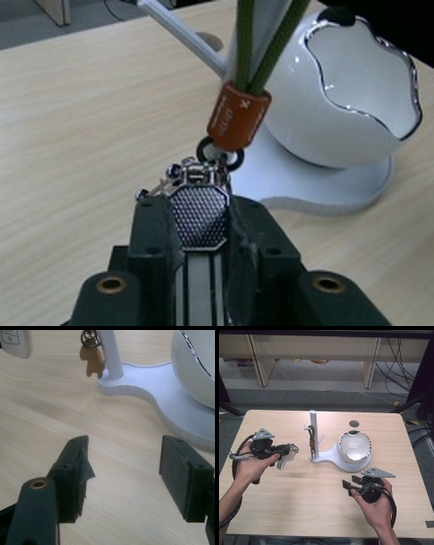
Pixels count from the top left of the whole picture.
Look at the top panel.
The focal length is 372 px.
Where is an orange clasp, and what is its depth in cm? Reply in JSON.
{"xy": [238, 116], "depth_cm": 18.1}
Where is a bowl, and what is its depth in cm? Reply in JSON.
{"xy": [318, 105], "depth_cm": 26.4}
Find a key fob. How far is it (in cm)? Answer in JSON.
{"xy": [198, 219], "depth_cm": 10.8}
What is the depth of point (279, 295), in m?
0.075
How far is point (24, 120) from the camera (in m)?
0.343
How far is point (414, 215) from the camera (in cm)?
32.9
